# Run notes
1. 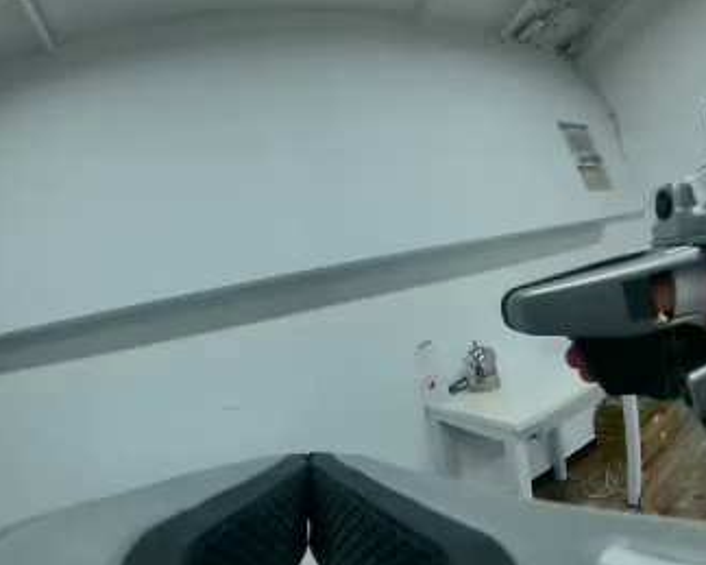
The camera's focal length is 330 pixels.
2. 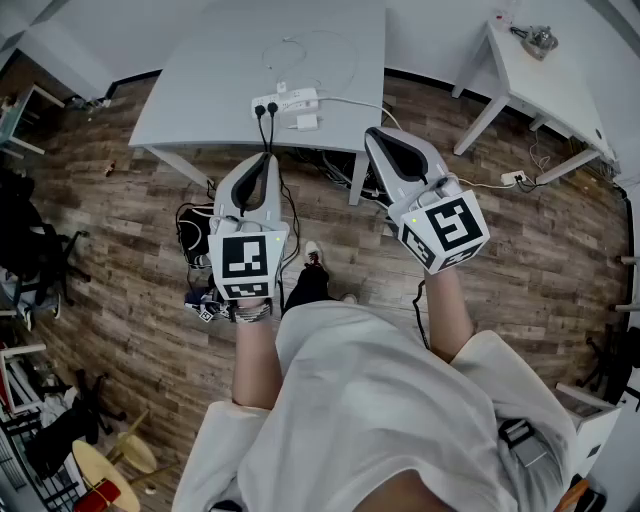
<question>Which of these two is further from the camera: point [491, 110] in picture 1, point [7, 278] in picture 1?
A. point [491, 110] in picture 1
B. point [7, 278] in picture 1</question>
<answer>A</answer>
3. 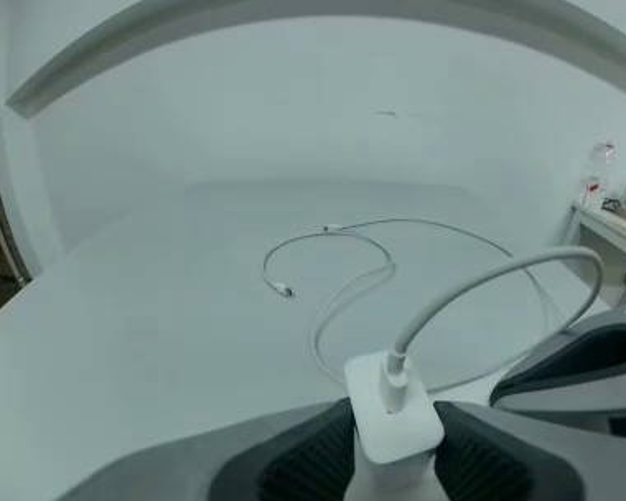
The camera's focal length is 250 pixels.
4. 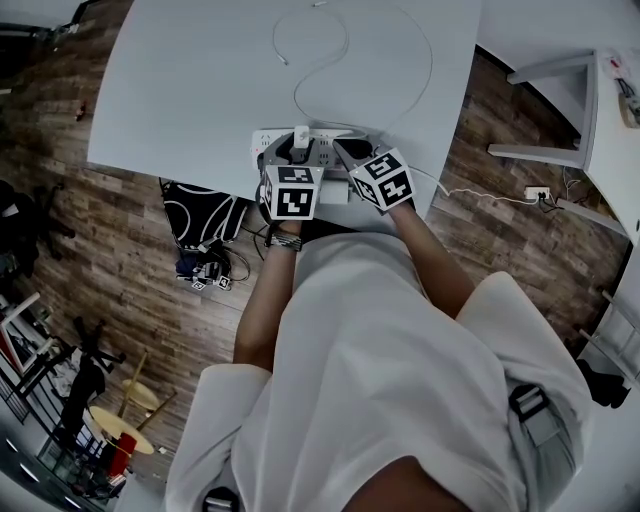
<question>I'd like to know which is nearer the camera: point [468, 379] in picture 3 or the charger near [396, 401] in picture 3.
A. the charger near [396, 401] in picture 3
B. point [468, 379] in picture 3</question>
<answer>A</answer>
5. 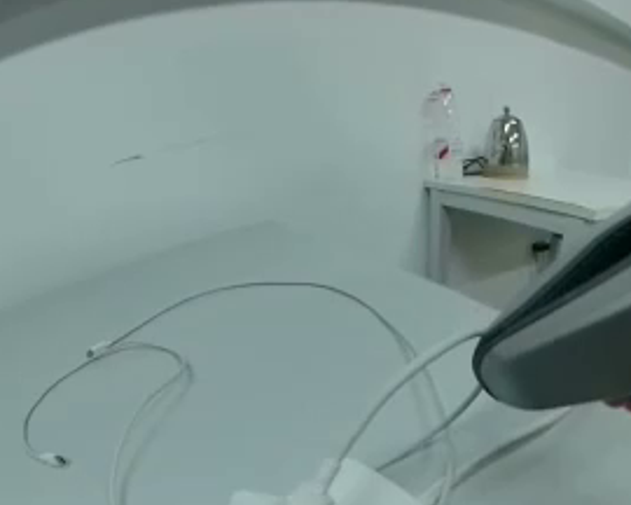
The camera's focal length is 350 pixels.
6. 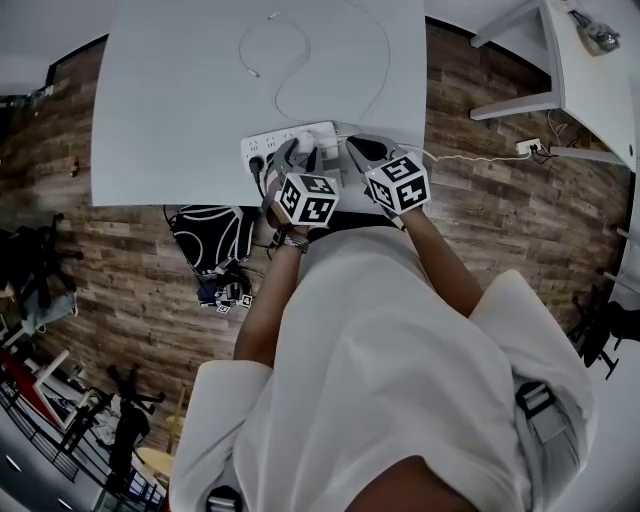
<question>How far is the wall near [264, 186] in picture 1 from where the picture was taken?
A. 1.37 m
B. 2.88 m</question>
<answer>A</answer>
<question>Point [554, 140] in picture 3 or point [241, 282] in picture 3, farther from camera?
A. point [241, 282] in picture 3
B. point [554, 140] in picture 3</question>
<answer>B</answer>
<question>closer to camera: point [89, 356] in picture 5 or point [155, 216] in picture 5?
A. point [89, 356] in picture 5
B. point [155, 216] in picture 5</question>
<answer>A</answer>
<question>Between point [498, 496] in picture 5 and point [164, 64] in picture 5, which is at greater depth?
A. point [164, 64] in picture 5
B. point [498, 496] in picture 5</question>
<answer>A</answer>
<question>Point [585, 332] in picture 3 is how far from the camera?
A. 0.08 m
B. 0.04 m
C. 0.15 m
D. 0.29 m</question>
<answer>A</answer>
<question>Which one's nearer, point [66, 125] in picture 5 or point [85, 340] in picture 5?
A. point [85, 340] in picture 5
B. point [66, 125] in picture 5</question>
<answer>A</answer>
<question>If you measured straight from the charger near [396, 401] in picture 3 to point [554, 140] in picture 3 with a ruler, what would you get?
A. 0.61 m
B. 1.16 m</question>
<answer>B</answer>
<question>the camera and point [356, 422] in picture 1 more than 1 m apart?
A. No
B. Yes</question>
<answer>B</answer>
